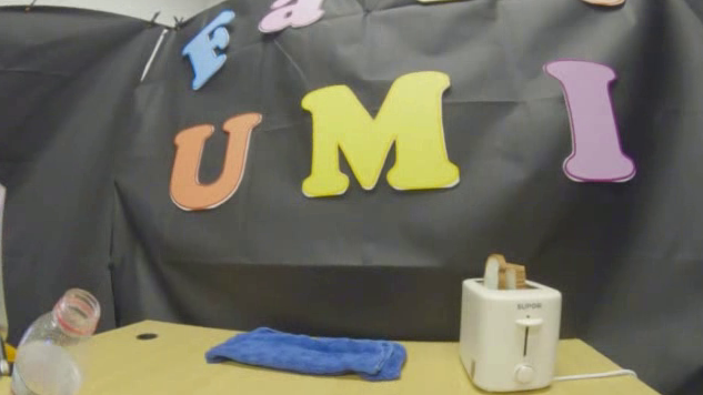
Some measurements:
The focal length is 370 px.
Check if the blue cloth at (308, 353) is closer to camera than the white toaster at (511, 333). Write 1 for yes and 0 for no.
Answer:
0
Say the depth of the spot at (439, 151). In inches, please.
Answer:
28.5 inches
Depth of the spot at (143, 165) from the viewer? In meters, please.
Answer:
1.060 meters
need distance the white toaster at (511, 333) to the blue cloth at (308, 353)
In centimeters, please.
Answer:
36.0 centimeters
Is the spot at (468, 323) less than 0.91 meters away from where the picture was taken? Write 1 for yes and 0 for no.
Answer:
1
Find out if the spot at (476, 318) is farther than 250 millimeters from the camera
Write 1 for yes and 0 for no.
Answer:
1
